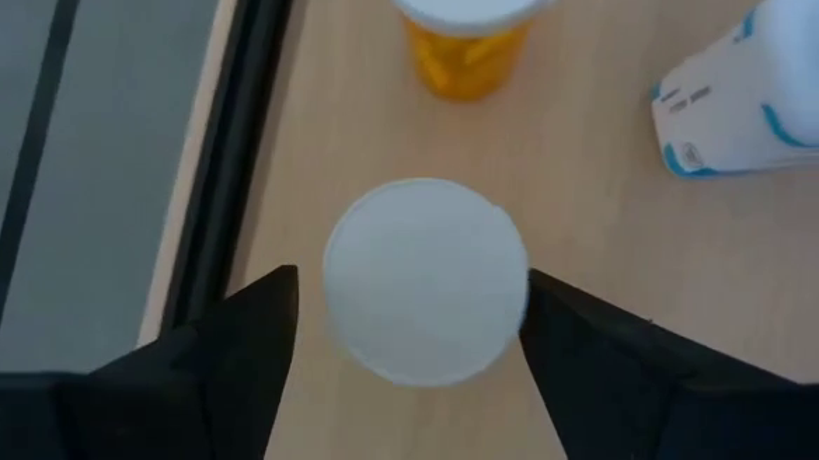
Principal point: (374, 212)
Query: Please report the offset of the white bottle from the fingertips as a signed x, y, z triple in cm along the camera axes x right, y down, z forward.
Result: (8.0, -4.7, 0.1)
